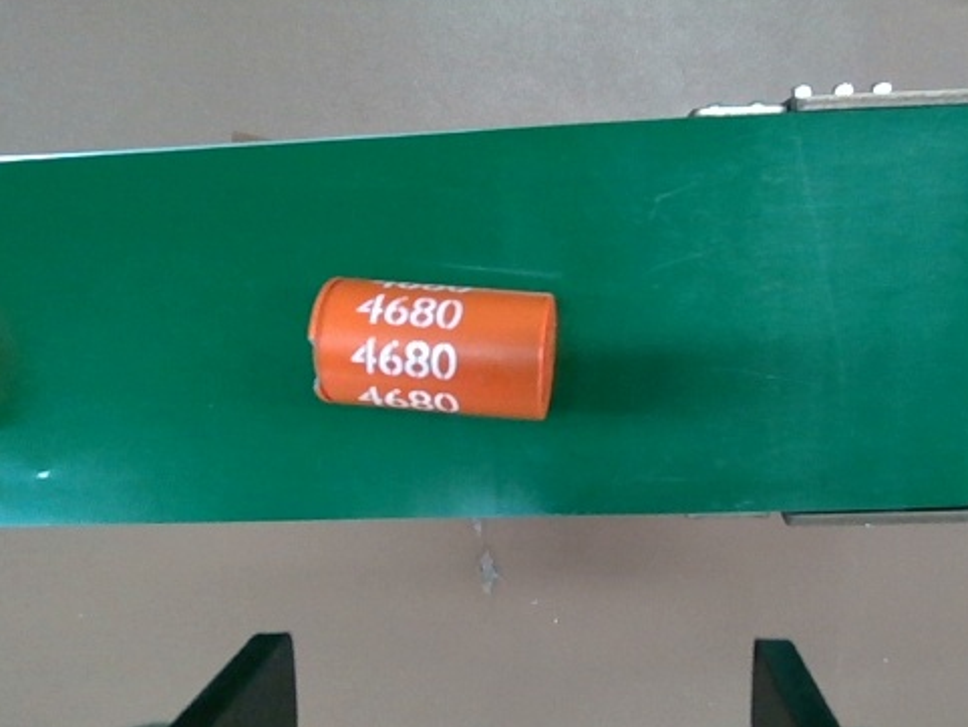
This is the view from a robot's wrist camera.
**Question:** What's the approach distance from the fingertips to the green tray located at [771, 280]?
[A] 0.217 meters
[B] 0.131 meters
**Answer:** B

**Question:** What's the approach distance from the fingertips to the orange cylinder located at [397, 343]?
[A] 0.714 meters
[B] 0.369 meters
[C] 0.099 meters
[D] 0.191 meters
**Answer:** C

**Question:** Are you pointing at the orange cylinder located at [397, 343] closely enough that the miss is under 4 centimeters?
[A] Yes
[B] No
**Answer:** B

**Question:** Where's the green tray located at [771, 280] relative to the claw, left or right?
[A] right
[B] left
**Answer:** A

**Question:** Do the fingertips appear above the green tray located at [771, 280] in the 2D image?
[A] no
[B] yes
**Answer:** A

